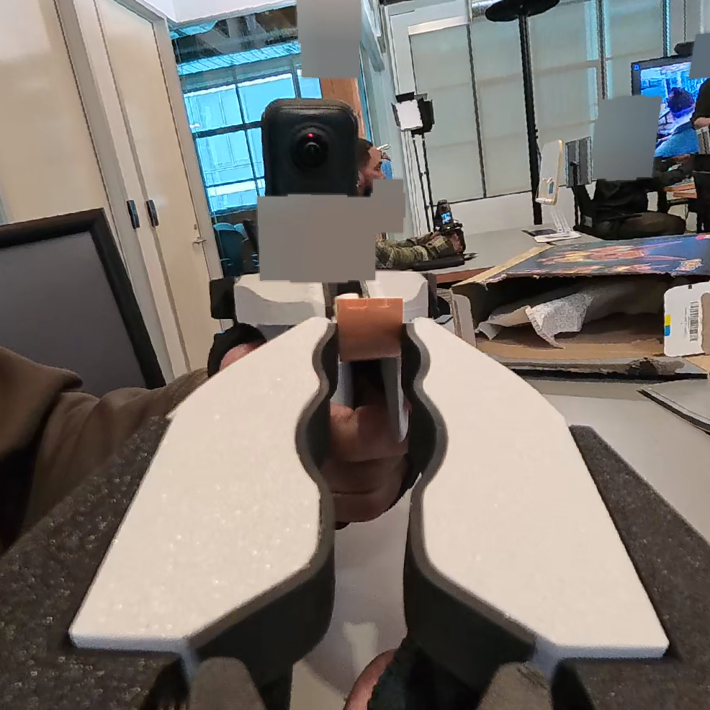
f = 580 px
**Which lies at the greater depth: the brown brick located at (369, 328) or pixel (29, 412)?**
pixel (29, 412)

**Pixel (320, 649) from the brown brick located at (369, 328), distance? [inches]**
7.2

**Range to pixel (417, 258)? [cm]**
208.6

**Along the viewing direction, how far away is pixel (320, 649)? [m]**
0.255

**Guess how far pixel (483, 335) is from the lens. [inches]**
27.2

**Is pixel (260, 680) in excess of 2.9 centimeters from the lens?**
Yes.

